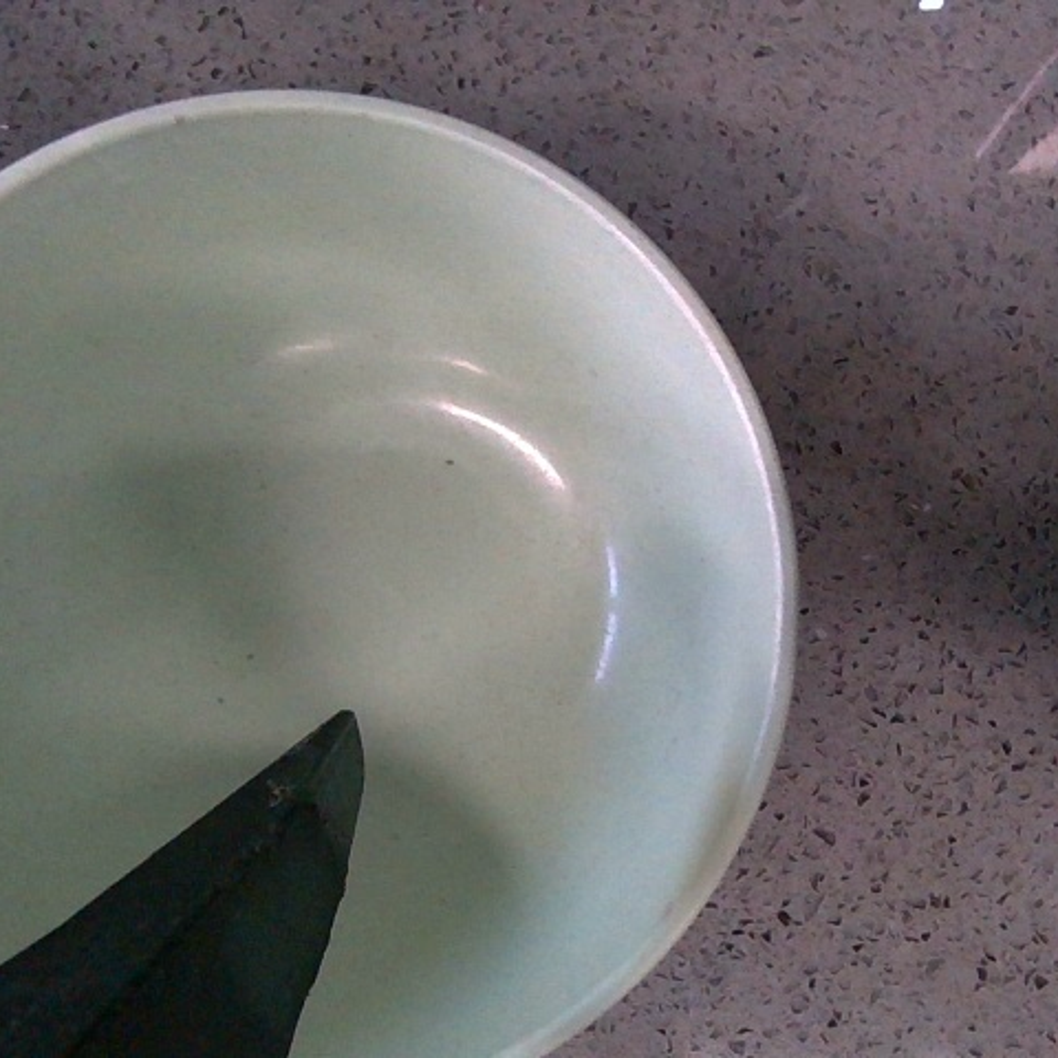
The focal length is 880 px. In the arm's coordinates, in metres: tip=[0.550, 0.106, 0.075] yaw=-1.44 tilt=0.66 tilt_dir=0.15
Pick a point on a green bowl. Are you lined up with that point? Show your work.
Green bowl: pixel (329, 413)
Spot straight below the gripper: (690, 724)
Gap right in the picture ≈ -0.066 m
Gap up in the picture ≈ 0.053 m
Picture right, in the arm's axes = (cos(yaw), sin(yaw)) = (cos(-1.44), sin(-1.44)) = (0.130, -0.991)
Picture up, in the arm's axes = (-sin(yaw), cos(yaw)) = (0.991, 0.130)
Move = gap right × picture right + gap up × picture up = -0.066 × (0.130, -0.991) + 0.053 × (0.991, 0.130) = (0.044, 0.072) m
New position = tip + move = (0.550, 0.106) + (0.044, 0.072) = (0.594, 0.178) m
Distance to move = √(0.044² + 0.072²) = 0.084 m
Lined up (within 0.02 m)? 0.084 ≥ 0.02, so no
